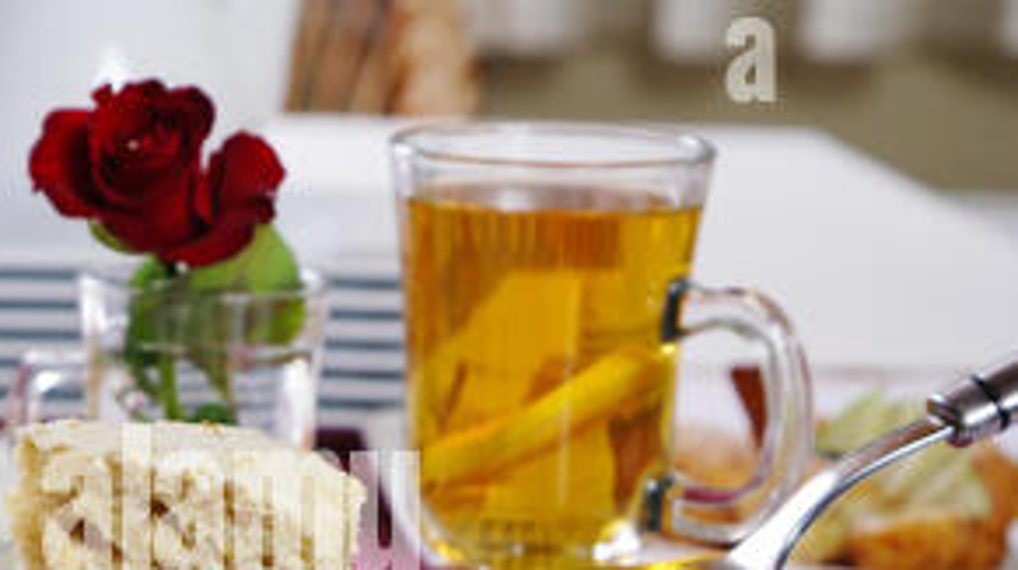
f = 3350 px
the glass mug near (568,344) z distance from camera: 71 centimetres
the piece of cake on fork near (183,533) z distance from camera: 61 centimetres
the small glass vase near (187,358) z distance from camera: 72 centimetres
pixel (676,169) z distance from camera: 71 centimetres
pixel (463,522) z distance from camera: 73 centimetres
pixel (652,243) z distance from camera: 72 centimetres
